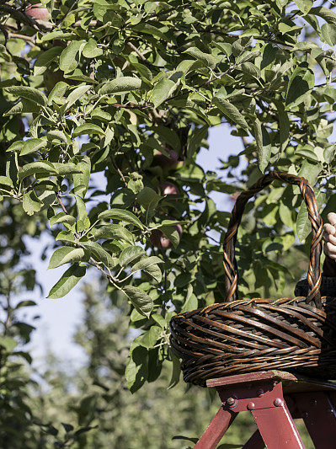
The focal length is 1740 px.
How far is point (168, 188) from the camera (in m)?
3.88
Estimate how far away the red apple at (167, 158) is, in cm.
389.0
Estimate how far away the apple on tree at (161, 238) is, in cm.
377.0
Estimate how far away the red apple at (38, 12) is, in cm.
392.2
